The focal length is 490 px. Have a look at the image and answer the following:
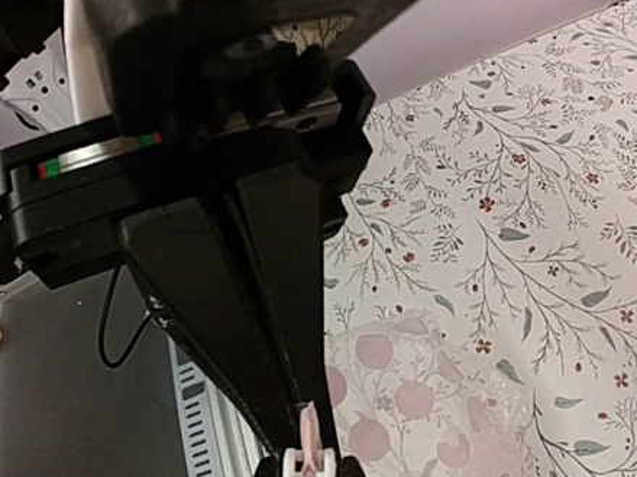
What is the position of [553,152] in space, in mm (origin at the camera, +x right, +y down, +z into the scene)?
(273, -98, 523)

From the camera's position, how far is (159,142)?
0.106 m

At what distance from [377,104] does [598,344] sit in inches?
19.28

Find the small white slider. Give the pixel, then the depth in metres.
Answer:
(309, 474), 0.083 metres

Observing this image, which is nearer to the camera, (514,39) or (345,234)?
(345,234)

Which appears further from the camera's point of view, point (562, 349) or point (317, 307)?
point (562, 349)

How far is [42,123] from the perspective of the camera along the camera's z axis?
0.384 meters

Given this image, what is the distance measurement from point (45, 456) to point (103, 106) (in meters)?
0.584

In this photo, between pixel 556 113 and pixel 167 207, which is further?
pixel 556 113

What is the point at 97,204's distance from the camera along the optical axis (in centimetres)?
9.8

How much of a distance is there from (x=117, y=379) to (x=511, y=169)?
0.523m

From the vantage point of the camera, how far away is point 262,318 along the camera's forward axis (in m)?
0.108

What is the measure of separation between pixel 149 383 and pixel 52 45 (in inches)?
14.77

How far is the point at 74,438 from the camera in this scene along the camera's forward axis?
0.513m

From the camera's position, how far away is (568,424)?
1.183 feet

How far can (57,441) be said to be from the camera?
0.517 metres

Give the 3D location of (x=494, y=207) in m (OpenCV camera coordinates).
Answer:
(0.190, -0.033, 0.511)

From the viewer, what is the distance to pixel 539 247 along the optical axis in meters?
0.464
